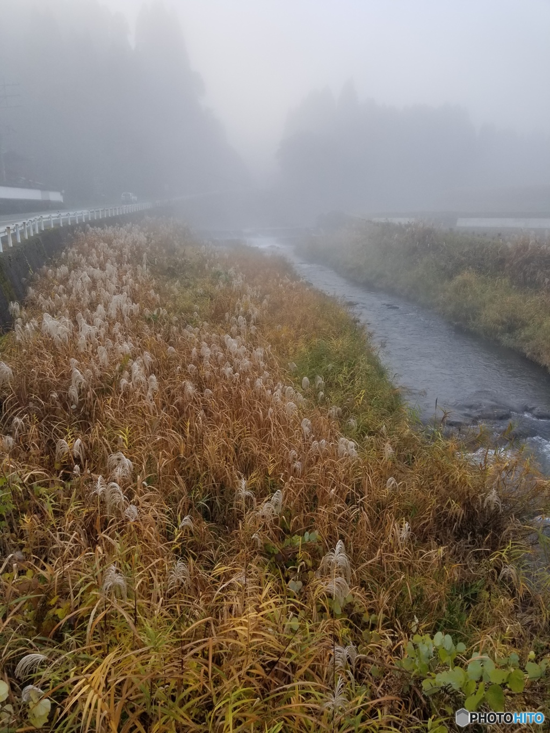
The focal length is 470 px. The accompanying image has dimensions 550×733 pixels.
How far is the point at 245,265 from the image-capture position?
21891 mm

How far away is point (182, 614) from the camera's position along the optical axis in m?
3.25

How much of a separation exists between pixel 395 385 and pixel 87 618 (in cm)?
853

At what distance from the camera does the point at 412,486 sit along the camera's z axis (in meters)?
5.50

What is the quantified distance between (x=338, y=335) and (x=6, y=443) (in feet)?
29.0

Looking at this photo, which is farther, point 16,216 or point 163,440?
point 16,216

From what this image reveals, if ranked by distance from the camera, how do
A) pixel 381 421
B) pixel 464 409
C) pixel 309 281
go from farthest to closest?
pixel 309 281, pixel 464 409, pixel 381 421

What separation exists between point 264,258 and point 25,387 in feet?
75.5

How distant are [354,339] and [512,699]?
31.6ft

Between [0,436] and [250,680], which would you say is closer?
[250,680]

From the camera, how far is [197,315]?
34.2ft

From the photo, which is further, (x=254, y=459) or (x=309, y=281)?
(x=309, y=281)

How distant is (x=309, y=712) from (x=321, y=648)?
352 millimetres

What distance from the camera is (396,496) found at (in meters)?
5.15

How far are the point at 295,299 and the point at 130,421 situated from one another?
386 inches

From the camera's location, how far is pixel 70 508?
12.7ft

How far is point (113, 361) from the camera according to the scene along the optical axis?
6.56m

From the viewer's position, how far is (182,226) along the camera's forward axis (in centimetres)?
3525

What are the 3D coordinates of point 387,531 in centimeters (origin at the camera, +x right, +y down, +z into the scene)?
(109, 159, 449)

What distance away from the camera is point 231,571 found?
3.79m

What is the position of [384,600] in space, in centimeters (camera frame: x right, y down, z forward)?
(85, 181, 360)

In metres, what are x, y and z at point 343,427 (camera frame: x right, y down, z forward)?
(1.04, 0.92, 7.04)

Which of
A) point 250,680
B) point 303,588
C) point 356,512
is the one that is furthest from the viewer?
point 356,512
